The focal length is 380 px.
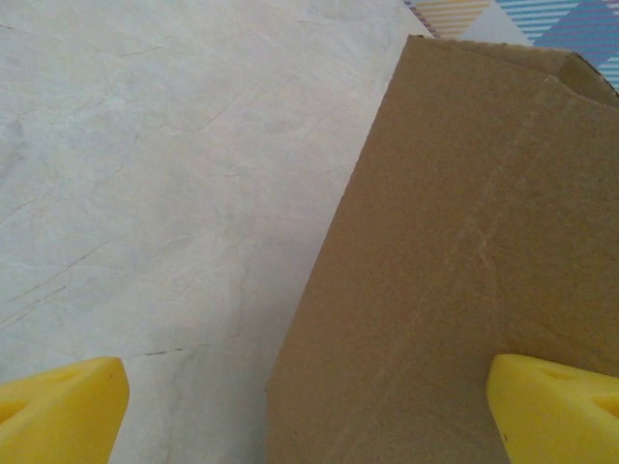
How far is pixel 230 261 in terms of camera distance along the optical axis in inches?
8.80

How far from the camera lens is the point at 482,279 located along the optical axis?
0.301 feet

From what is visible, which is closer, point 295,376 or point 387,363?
point 387,363

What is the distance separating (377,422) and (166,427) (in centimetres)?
10.4

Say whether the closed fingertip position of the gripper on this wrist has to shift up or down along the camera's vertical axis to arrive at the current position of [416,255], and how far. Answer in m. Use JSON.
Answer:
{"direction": "up", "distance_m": 0.029}

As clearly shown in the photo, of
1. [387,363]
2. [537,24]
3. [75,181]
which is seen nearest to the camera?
[387,363]

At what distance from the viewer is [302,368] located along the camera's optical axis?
0.478 feet

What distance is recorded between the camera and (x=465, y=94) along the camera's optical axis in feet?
0.303

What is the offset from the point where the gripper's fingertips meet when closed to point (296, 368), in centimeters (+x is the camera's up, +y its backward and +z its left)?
(-1.8, -5.6, 0.4)

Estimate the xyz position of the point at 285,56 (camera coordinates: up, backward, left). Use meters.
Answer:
(0.162, -0.347, 0.017)

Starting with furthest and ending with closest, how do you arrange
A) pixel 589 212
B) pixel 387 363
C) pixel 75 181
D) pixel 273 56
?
pixel 273 56 → pixel 75 181 → pixel 387 363 → pixel 589 212

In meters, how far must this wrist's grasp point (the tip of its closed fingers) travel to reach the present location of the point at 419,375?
0.033

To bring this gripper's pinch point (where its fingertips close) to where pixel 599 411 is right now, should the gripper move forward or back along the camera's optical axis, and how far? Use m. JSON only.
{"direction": "back", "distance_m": 0.029}

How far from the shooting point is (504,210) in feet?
0.284

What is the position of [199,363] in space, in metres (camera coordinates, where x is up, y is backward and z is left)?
(-0.065, -0.188, 0.052)

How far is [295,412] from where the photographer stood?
149mm

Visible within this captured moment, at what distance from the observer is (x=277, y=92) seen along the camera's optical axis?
0.317 metres

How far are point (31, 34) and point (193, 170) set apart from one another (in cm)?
12.1

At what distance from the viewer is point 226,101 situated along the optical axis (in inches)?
11.05

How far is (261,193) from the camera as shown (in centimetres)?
25.9

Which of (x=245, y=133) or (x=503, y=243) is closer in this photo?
(x=503, y=243)

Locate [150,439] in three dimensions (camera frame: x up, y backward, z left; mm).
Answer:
(-90, -164, 67)

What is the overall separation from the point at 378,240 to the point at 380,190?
0.015m

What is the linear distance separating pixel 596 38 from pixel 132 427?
0.700 metres

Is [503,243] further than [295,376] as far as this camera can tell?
No

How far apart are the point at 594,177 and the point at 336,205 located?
21.7cm
